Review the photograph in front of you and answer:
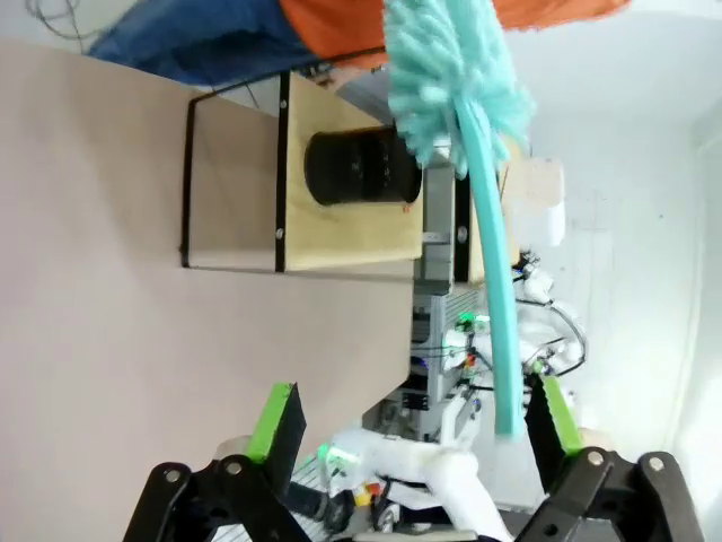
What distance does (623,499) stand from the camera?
76mm

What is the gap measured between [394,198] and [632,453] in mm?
3845

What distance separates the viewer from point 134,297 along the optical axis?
403mm

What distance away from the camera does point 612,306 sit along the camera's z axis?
3.02 m

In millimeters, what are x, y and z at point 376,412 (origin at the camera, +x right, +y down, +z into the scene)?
(104, 1085, 3143)

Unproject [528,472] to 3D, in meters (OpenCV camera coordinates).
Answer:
(1.628, 1.928, 3.488)

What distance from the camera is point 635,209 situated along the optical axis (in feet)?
9.36

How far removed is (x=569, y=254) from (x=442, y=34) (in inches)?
137.85

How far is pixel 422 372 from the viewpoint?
2.67 meters

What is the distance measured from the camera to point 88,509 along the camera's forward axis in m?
0.33

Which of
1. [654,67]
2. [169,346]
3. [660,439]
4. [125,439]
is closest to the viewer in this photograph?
[125,439]

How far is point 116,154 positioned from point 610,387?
3.76 metres

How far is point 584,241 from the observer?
312.1cm

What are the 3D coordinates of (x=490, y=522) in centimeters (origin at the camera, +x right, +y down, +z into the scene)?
(31.1, 60.0, 84.3)

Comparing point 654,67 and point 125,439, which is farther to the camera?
point 654,67

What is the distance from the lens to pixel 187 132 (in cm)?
44.9

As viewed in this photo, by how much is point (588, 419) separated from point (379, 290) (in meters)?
3.17

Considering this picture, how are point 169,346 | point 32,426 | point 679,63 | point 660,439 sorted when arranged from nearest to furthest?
point 32,426 → point 169,346 → point 679,63 → point 660,439

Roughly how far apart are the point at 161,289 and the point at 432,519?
2.79 m

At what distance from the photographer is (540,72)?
2343 mm

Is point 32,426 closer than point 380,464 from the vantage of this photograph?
Yes

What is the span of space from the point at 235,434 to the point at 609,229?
3381mm

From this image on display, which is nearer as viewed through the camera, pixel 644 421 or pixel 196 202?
pixel 196 202
